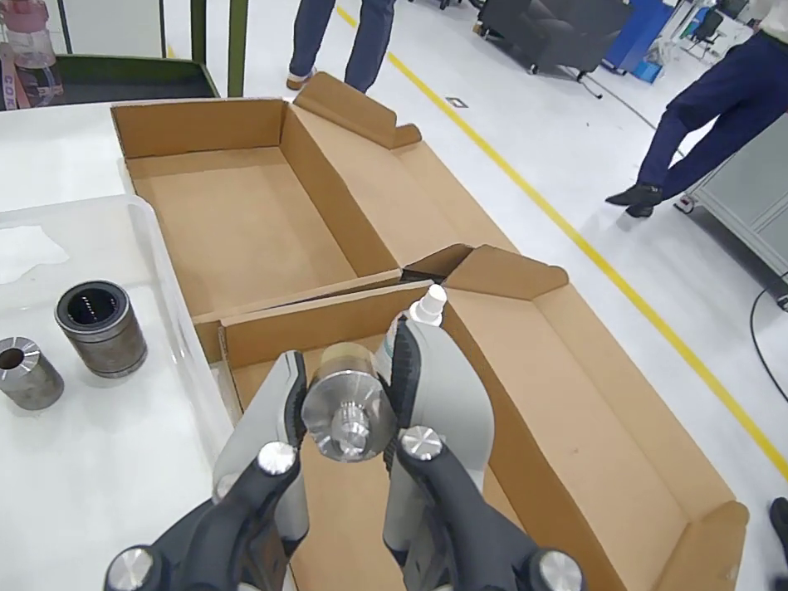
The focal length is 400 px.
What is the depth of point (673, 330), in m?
1.542
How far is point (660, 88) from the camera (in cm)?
353.0
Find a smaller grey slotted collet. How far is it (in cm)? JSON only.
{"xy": [22, 372], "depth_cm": 27.9}
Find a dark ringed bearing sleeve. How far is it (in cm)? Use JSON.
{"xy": [100, 331], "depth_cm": 28.8}
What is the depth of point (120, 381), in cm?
34.2
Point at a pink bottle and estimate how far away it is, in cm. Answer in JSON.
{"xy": [24, 48], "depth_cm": 66.2}
